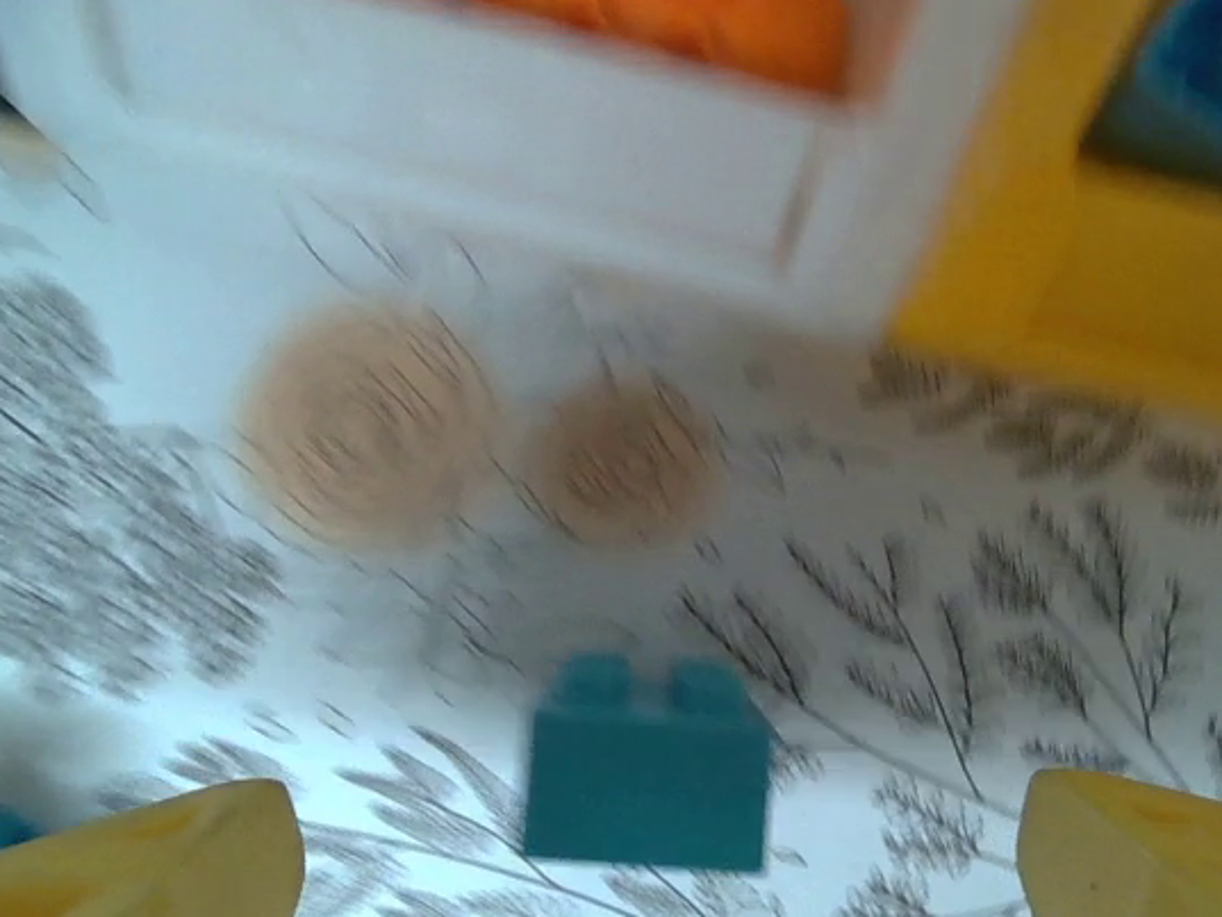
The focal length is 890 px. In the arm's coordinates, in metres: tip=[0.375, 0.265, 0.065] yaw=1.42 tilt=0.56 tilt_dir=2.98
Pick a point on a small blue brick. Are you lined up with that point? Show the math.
Small blue brick: pixel (647, 774)
Where the gripper would land: (659, 779)
Offset right in the picture ≈ -0.002 m
Offset up in the picture ≈ 0.001 m
Picture right, in the arm's axes = (cos(yaw), sin(yaw)) = (cos(1.42), sin(1.42)) = (0.150, 0.989)
Picture up, in the arm's axes = (-sin(yaw), cos(yaw)) = (-0.989, 0.150)
Move = offset right * picture right + offset up * picture up = -0.002 * (0.150, 0.989) + 0.001 * (-0.989, 0.150) = (-0.001, -0.002) m
Target = tip + move = (0.375, 0.265) + (-0.001, -0.002) = (0.374, 0.263) m
Distance to move = sqrt((-0.001)^2 + (-0.002)^2) = 0.002 m
Lined up (within 0.02 m)? 0.002 < 0.02, so yes
